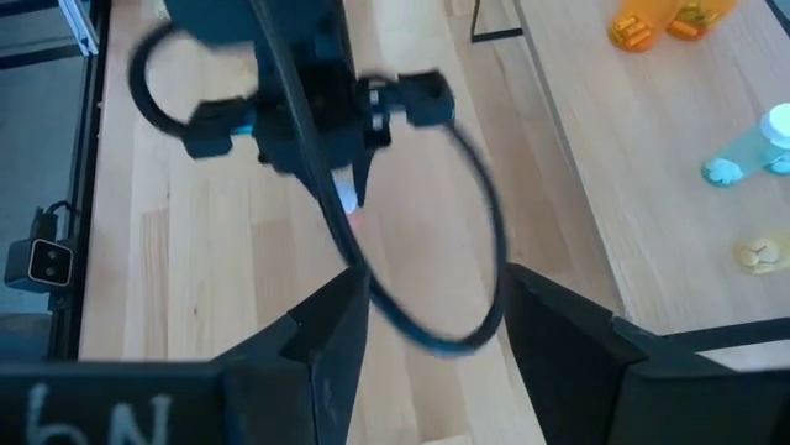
Q1. Lateral offset, tool tip to the small orange bottle at pixel (689, 24) (cm)? Round it. Leave out the unit. Use signs: + is right.
A1. +23

Q2. How far does the hand have to reach forward to get level with the small orange bottle at pixel (689, 24) (cm)? Round it. Leave out the unit.
A2. 26

